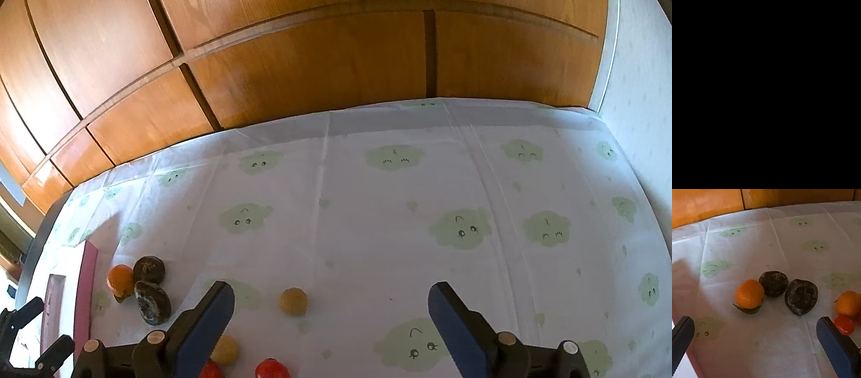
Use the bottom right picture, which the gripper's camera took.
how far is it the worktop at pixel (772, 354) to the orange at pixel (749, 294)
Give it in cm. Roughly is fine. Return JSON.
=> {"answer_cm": 8}
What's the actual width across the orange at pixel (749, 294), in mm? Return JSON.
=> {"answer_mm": 39}
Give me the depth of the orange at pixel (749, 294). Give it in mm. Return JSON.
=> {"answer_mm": 212}
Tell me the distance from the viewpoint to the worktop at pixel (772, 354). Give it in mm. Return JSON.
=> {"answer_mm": 185}
